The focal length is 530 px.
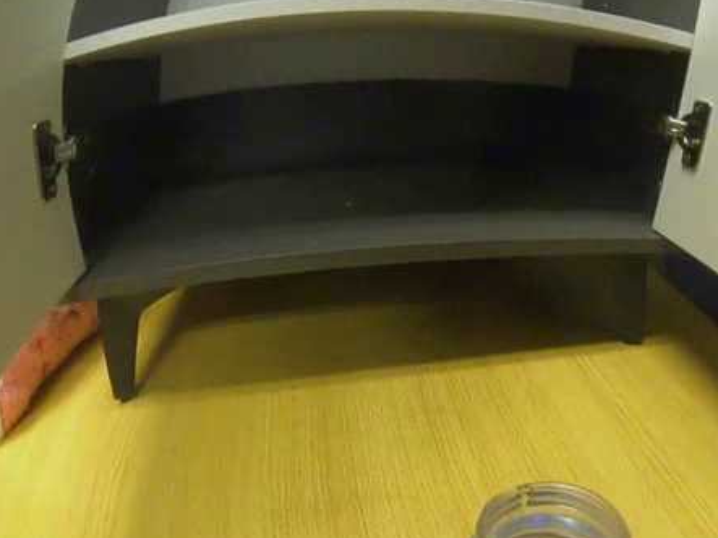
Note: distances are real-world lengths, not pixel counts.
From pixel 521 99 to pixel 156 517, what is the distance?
54.8 cm

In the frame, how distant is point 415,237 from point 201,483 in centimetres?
21.8

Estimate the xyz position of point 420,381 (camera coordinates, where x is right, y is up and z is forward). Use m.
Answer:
(0.042, -0.089, 0.353)

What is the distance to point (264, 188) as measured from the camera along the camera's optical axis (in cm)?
47.5

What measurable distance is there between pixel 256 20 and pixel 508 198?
252 mm

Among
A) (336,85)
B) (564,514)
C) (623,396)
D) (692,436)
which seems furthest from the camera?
(336,85)

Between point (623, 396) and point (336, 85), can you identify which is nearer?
point (623, 396)

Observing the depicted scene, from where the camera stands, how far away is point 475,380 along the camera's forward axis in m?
0.347

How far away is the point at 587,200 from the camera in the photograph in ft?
1.312

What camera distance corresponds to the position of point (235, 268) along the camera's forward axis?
1.051 feet

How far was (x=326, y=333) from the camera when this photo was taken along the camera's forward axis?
42.7cm

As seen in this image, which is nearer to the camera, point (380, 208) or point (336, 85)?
point (380, 208)

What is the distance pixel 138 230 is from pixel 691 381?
0.458 metres

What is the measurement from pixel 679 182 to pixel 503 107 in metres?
0.278

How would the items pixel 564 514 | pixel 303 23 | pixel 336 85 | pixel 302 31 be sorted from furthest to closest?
pixel 336 85 → pixel 302 31 → pixel 303 23 → pixel 564 514

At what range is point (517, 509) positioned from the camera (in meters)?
0.087

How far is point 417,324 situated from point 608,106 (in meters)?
0.293

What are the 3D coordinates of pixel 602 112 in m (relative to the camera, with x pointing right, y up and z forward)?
(0.216, 0.182, 0.443)

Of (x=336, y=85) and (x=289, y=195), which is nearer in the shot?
(x=289, y=195)

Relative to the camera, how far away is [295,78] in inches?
20.57

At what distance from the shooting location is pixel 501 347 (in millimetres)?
381

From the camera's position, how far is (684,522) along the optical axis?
0.205 meters

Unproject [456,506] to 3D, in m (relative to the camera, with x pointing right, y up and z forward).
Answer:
(0.046, -0.143, 0.246)
